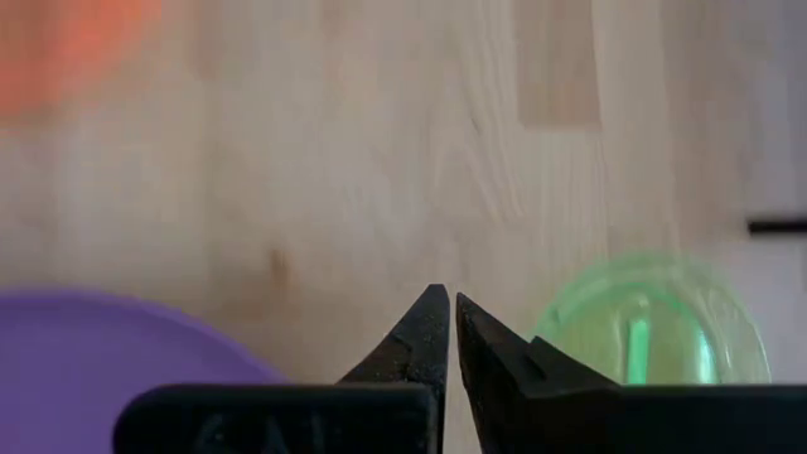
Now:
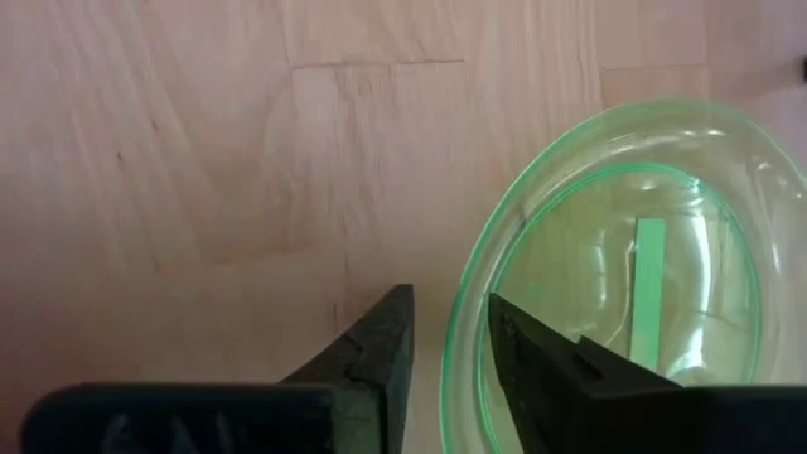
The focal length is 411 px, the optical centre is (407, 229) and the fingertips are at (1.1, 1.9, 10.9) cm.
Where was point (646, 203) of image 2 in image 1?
[641, 314]
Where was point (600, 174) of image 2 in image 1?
[611, 294]
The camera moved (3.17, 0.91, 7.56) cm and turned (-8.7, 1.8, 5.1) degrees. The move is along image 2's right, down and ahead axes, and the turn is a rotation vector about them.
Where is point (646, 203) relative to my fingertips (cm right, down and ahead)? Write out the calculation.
Same point in image 1: (641, 314)
Lens distortion: small, but there's too little parallax to triangulate reliably
Depth ≈ 13.2 cm
Right of the camera = (x − centre x) × depth ÷ focal length = (646 − 407) × 13.2 ÷ 411 = 7.7 cm
Down from the camera = (y − centre y) × depth ÷ focal length = (203 − 229) × 13.2 ÷ 411 = -0.8 cm
From the fingertips = (right, down, depth) − fingertips = (7.7, -0.8, 13.2) − (1.1, 1.9, 10.9) = (6.6, -2.7, 2.3) cm
Is that point where the fingertips would close? no
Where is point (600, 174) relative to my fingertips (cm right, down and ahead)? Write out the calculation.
Same point in image 1: (611, 294)
Lens distortion: small
Without the rotation = (611, 294) rotated by (8.7, -1.8, -5.1) degrees = (596, 213)
Disparity in y = 213 − 174 = 39 px
Pixels from centre = 213 − 229 = -16 px
Depth = (focal length × move down − pixels from centre × move ahead) ÷ disparity = (411 × 0.91 − (-16) × 7.56) ÷ 39 = (374.01 − (-120.96)) ÷ 39 = 494.97 ÷ 39 = 12.7 cm
Right of the camera = (x − centre x) × depth ÷ focal length = (600 − 407) × 12.7 ÷ 411 = 6.0 cm
Down from the camera = (y − centre y) × depth ÷ focal length = (174 − 229) × 12.7 ÷ 411 = -1.7 cm
From the fingertips = (right, down, depth) − fingertips = (6.0, -1.7, 12.7) − (1.1, 1.9, 10.9) = (4.9, -3.6, 1.8) cm
Is that point where the fingertips would close? no
